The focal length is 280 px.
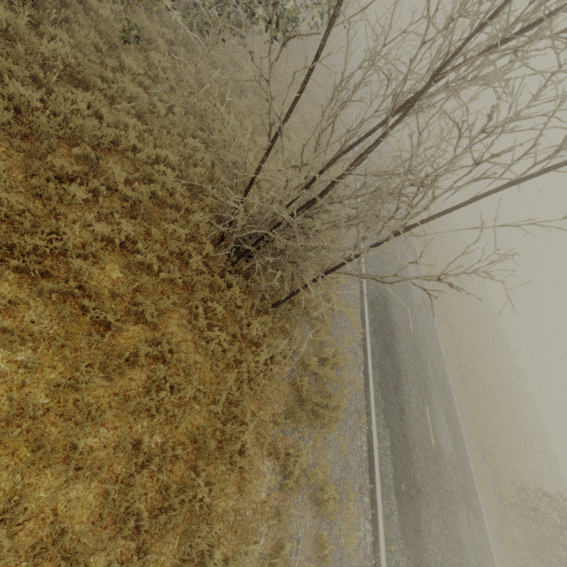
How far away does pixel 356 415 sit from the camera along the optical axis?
8758 millimetres

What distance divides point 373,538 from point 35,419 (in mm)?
7937

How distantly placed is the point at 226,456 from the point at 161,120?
8.45 m

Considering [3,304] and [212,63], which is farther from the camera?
[212,63]

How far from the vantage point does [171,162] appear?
7.88 metres

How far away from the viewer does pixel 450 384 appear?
14656mm

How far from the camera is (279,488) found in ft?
20.0

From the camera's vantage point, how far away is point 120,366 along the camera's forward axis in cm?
467

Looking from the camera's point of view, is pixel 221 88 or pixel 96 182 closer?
pixel 96 182

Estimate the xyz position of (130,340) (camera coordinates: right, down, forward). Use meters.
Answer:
(-2.94, 1.10, 5.46)

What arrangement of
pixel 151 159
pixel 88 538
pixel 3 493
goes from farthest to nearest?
pixel 151 159, pixel 88 538, pixel 3 493

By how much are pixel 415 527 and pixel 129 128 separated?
13.0 metres

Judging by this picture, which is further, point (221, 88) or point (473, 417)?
point (473, 417)

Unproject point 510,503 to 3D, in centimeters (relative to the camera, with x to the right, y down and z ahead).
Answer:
(1041, 1008, 1298)

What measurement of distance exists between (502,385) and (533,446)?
533cm

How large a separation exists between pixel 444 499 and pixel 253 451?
8083 millimetres

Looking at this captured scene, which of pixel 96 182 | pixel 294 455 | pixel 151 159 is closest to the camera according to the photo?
pixel 96 182

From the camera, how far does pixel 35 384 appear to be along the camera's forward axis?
4.30 meters

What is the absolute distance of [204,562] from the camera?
4.67 metres

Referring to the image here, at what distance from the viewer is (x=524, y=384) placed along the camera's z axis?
27484 millimetres

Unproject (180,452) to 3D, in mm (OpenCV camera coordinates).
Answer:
(-1762, 2881, 4840)
